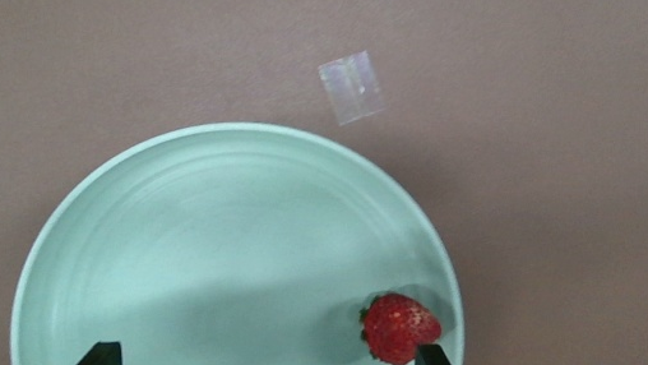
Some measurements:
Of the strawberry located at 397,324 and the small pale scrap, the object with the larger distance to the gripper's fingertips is the small pale scrap.
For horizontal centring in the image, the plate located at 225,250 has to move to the right.
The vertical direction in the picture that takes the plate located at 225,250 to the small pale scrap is up.
